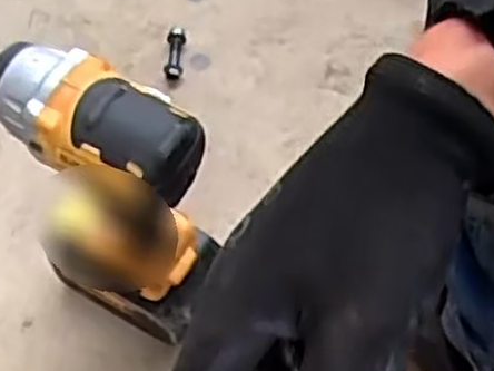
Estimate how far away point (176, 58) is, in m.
0.77
